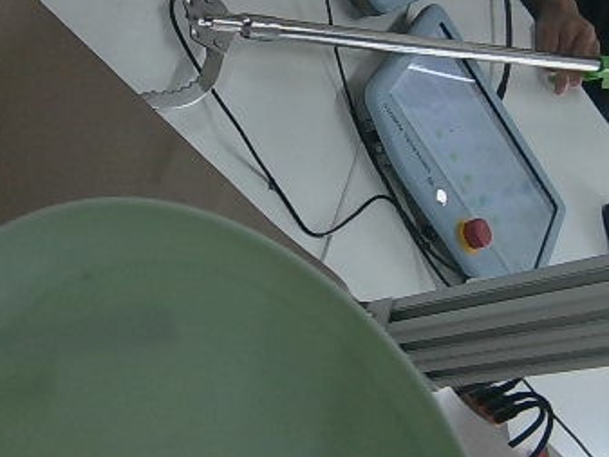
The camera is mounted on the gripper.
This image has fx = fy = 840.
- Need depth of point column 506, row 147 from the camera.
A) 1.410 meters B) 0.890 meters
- B
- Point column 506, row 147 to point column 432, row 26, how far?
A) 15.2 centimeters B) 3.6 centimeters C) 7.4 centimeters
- A
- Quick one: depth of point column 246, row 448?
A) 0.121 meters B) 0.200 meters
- B
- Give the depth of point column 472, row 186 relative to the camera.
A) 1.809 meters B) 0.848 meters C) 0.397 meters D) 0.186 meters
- B
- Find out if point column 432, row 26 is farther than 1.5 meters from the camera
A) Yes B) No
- B
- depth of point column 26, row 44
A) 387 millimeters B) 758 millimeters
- A
